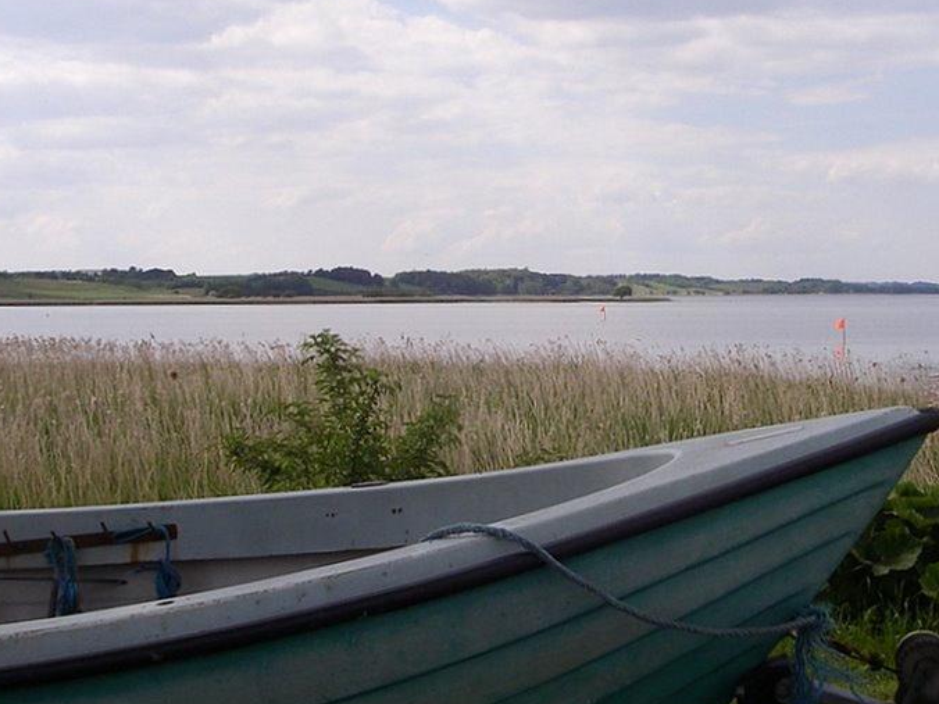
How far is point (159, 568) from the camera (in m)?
4.168
